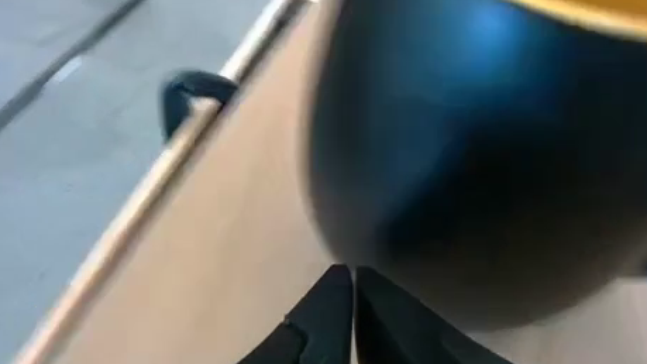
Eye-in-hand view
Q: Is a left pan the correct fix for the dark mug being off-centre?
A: no
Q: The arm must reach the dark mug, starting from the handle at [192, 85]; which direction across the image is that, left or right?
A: right
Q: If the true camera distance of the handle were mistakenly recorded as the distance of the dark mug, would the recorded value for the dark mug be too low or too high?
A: too high
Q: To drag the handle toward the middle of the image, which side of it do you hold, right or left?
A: right
